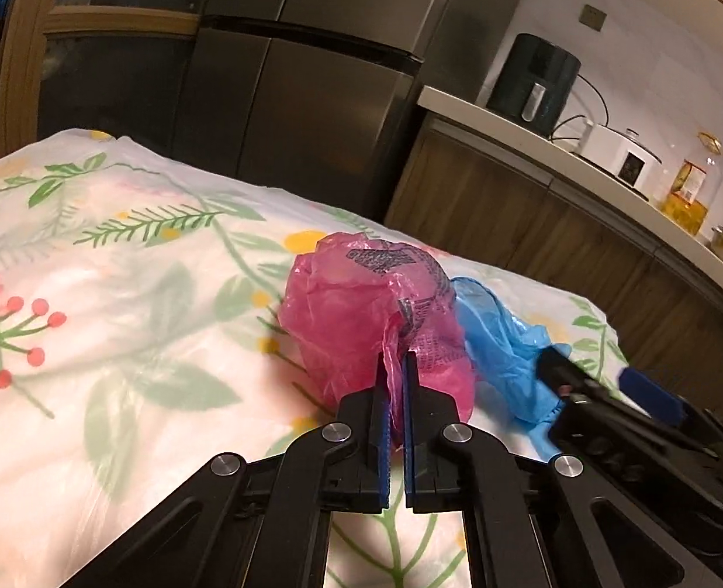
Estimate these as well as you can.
Prompt: What's the depth of pixel column 142, row 65 in this frame? Use meters. Answer in JSON.
Response: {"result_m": 0.746}

Prompt: Estimate the true distance between pixel column 464, row 189 and pixel column 179, row 25. Use meters. Answer in JSON.
Response: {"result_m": 0.976}

Prompt: How far does the camera sit from pixel column 604, row 330? Use meters. Answer in JSON.
Response: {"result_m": 0.360}

Prompt: Can you tell how far pixel column 464, row 189 is from the camera? Use meters. Answer in JSON.
Response: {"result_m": 0.747}

Prompt: Judging from the image, how far is pixel column 402, row 513 from pixel column 142, row 65? Use meters. Answer in JSON.
Response: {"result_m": 1.191}

